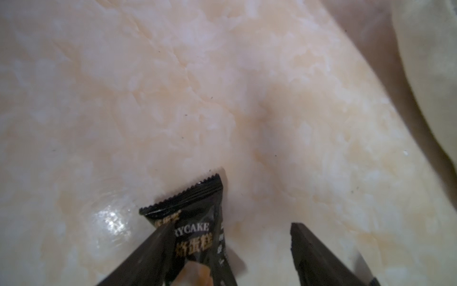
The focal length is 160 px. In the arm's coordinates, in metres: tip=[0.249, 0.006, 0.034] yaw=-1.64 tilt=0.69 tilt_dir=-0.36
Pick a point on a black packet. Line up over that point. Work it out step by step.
Black packet: pixel (195, 222)
Spot straight below the gripper: (226, 225)
Error right in the image ≈ -0.020 m
Error up in the image ≈ 0.004 m
Image right, in the arm's axes = (cos(yaw), sin(yaw)) = (cos(-1.64), sin(-1.64)) = (-0.069, -0.998)
Image up, in the arm's axes = (-sin(yaw), cos(yaw)) = (0.998, -0.069)
Move = error right * image right + error up * image up = -0.020 * (-0.069, -0.998) + 0.004 * (0.998, -0.069) = (0.005, 0.020) m
Target = tip + move = (0.249, 0.006) + (0.005, 0.020) = (0.254, 0.026) m
Length of the move = sqrt(0.005^2 + 0.020^2) = 0.021 m
Lined up to begin with (within 0.02 m)? 0.021 >= 0.02, so no
